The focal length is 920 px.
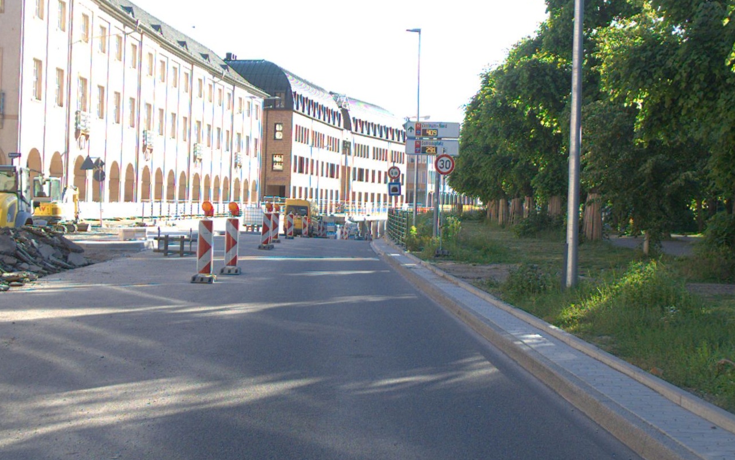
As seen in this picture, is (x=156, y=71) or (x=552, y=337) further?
(x=156, y=71)

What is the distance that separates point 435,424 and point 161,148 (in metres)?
68.3

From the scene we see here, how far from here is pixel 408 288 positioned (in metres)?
18.1

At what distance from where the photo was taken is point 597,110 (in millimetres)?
28178

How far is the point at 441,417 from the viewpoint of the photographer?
697 centimetres

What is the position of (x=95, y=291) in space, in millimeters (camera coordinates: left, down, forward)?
(4640, 995, 15684)

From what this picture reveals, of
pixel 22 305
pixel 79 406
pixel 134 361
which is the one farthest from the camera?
pixel 22 305

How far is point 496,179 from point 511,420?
45252mm

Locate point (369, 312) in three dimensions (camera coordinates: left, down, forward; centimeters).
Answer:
(-2, 116, 1366)

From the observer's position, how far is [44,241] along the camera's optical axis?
68.7 feet

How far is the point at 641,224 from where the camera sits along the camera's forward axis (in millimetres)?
28795

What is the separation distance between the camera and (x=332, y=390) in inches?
308

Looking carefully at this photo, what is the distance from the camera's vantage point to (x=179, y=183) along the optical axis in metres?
77.6

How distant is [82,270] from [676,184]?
16698 millimetres

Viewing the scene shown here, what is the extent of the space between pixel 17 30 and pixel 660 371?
43.6 meters

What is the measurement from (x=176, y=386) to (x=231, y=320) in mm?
4537

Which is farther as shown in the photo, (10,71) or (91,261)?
(10,71)

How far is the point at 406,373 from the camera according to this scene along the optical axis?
877cm

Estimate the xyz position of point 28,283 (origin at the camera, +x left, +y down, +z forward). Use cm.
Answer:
(610, 91, 1646)

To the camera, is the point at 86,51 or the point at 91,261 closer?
the point at 91,261

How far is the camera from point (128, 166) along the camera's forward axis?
6561 centimetres

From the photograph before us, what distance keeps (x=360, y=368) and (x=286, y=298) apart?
662cm

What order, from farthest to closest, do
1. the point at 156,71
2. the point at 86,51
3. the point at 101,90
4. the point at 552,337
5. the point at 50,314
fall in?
the point at 156,71 → the point at 101,90 → the point at 86,51 → the point at 50,314 → the point at 552,337
